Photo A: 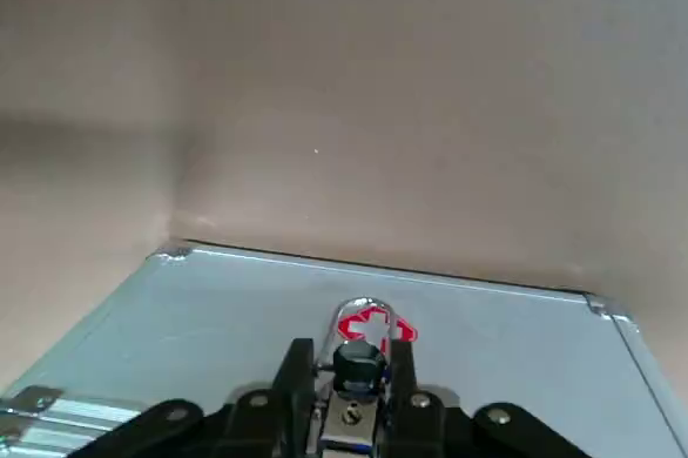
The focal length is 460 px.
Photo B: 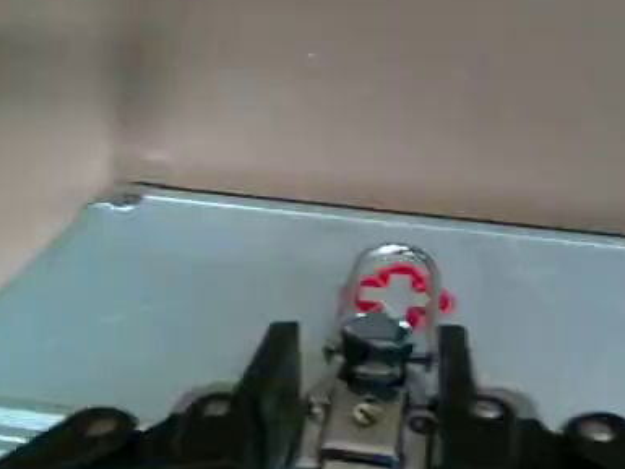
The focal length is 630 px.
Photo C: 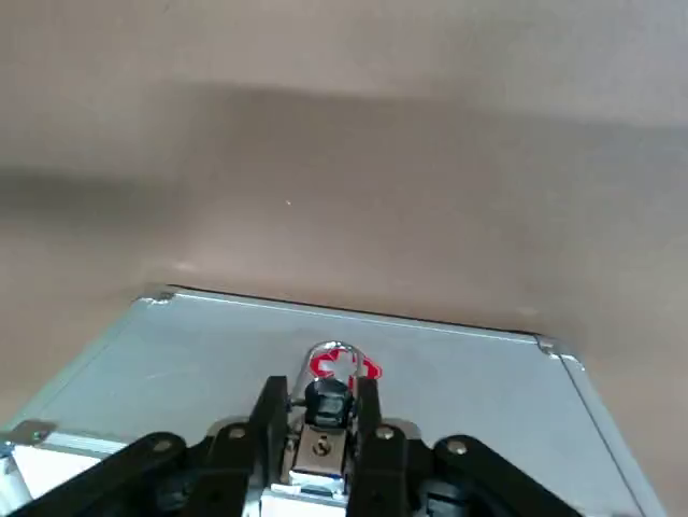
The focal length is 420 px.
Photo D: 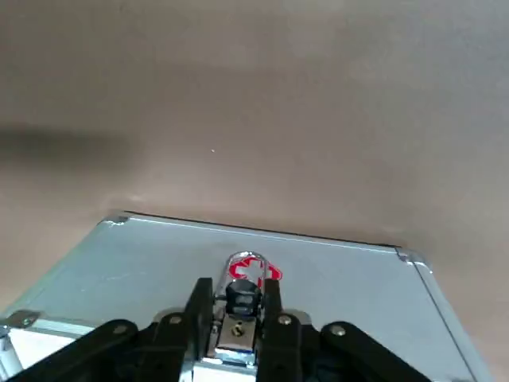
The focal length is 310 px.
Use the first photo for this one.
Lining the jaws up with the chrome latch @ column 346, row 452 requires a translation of 0.0 cm left and 1.3 cm down.
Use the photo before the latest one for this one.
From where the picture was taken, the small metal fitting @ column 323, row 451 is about 13.5 cm away.
